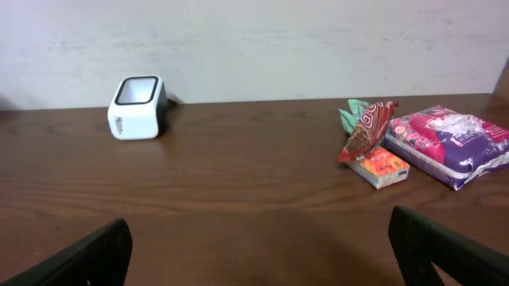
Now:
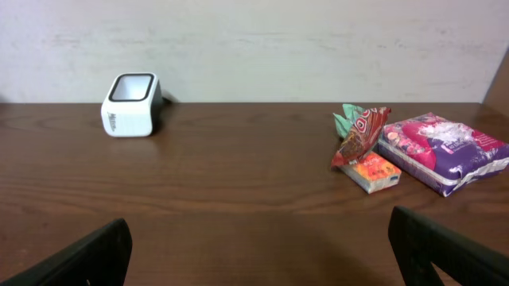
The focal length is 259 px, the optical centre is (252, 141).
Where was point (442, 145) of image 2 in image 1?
[451, 138]
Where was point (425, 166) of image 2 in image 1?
[434, 160]
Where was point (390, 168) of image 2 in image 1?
[399, 162]
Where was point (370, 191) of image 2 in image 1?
[378, 186]
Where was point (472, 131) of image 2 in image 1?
[482, 122]
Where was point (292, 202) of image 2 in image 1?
[299, 200]
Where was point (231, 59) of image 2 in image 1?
[234, 58]
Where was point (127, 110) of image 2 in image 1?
[133, 112]
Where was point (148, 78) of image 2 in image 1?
[152, 80]
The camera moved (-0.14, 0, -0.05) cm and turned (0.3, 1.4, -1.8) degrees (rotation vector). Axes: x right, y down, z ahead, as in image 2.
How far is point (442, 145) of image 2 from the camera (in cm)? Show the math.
Same point in image 1: (451, 138)
Lens distortion: small
With the camera's turn undone = (451, 138) rotated by (-0.3, -1.4, 1.8) degrees = (441, 145)
Parallax in x = 441 - 442 = -1 px, too small to triangulate
Depth by eye: about 34.4 cm
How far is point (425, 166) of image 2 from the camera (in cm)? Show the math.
Same point in image 1: (434, 160)
Lens distortion: small
With the camera's turn undone = (434, 160) rotated by (-0.3, -1.4, 1.8) degrees = (424, 167)
Parallax in x = 424 - 425 = -1 px, too small to triangulate
Depth by eye: about 34.8 cm
